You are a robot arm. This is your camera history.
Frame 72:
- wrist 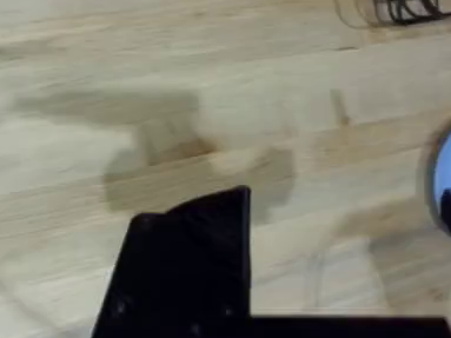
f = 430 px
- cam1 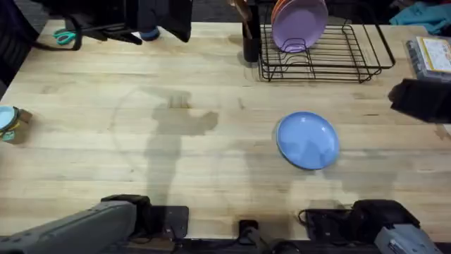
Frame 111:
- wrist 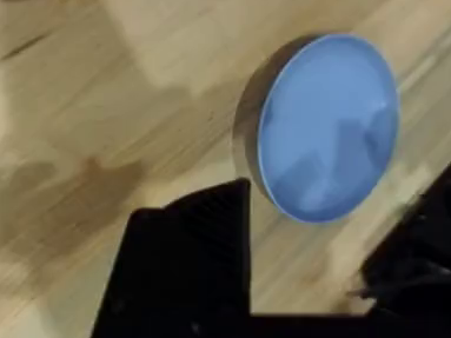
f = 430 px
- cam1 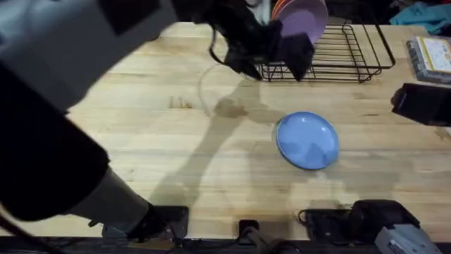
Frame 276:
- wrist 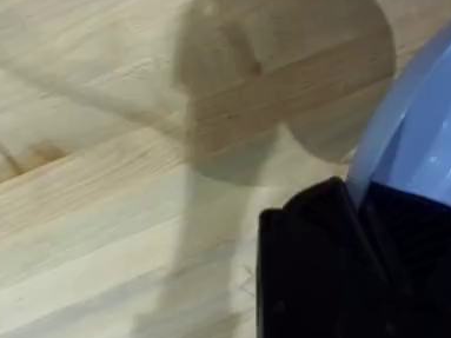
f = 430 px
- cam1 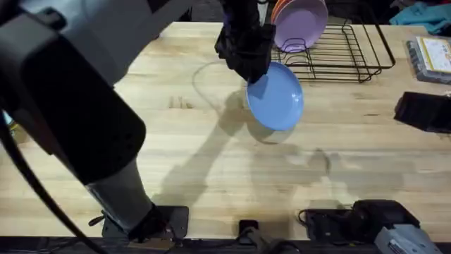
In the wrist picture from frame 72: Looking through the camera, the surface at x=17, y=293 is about 16.7 inches away.
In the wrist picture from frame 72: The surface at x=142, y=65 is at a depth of 17.4 inches.
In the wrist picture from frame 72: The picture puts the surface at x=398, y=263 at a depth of 21.0 inches.
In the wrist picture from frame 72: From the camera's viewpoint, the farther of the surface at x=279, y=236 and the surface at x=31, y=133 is the surface at x=279, y=236.
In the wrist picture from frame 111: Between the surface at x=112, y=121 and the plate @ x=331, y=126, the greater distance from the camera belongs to the plate @ x=331, y=126.
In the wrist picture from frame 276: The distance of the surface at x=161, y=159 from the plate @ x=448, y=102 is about 8.7 inches.
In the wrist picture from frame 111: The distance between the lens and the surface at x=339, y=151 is 17.1 inches.
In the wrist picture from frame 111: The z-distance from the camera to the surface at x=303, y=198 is 16.4 inches.
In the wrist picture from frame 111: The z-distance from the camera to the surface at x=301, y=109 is 15.4 inches.
